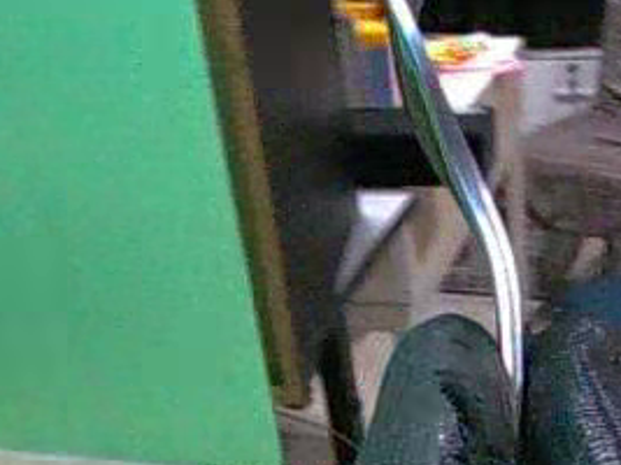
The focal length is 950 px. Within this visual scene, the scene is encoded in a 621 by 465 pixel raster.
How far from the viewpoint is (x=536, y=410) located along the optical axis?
7.9 cm

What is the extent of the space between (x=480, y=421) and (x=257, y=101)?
32.3 centimetres

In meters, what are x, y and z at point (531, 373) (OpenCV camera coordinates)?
(0.021, 0.013, 0.086)

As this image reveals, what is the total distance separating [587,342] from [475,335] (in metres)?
0.010

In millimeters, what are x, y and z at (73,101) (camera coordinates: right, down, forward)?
(-89, -50, 378)

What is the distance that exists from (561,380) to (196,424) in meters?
0.359

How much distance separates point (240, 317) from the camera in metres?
0.392

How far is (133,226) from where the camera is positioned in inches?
15.40

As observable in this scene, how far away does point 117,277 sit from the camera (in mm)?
405

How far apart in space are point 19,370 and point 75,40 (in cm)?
16.5

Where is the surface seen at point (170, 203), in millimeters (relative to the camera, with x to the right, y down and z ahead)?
(-53, -11, 380)

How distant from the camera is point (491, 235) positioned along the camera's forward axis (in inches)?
4.09

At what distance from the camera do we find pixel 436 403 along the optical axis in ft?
0.244

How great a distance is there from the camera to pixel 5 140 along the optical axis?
0.399 meters

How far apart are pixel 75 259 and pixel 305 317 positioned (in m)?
0.106

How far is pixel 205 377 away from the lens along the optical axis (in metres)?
0.411

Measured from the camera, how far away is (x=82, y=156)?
38.7 cm

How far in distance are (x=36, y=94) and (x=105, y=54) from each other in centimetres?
3.8
